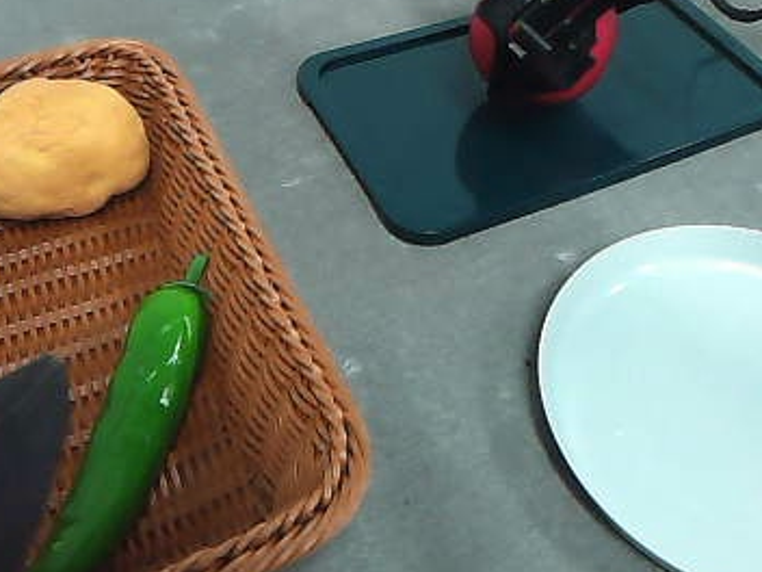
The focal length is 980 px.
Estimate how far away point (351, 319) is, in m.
0.458
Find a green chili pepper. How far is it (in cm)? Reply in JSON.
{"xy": [141, 412], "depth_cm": 37.2}
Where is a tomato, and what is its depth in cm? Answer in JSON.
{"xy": [602, 44], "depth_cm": 54.2}
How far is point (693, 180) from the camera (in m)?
0.540
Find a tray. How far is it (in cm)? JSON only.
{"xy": [464, 152], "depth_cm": 54.0}
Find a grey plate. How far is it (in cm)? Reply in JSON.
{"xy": [724, 404], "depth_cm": 43.1}
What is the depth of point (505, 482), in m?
0.402
